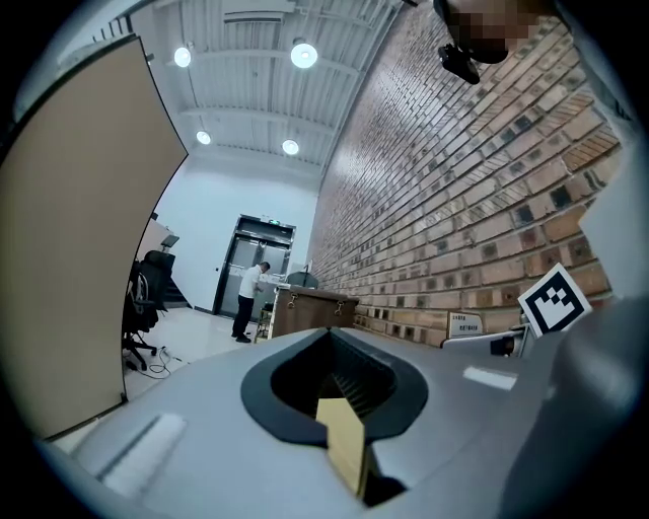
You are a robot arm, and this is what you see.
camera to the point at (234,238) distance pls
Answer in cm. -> The point at (234,238) sits about 422.6 centimeters away.
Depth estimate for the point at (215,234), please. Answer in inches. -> Close to 156.7 inches.
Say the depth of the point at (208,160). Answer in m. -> The depth is 4.259 meters.
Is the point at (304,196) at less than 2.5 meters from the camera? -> Nope
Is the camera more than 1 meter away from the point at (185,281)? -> Yep
